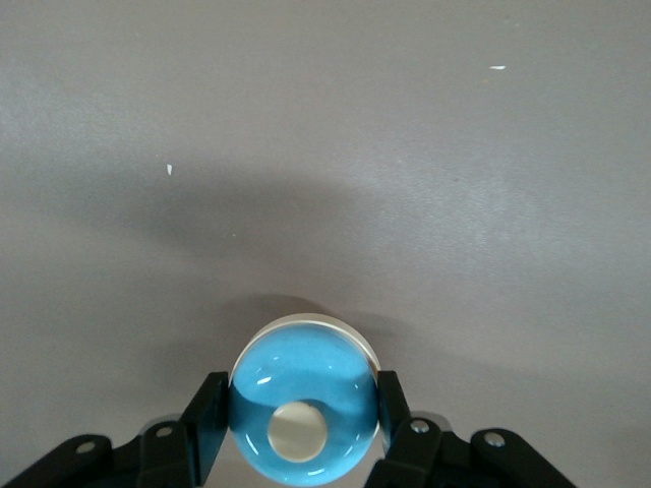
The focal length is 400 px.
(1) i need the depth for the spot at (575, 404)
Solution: About 0.199m
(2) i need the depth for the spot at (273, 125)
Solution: About 0.191m
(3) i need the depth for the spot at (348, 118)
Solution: About 0.189m
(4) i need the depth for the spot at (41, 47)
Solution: About 0.191m
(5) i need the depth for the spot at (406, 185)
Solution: About 0.191m
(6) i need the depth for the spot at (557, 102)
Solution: About 0.185m
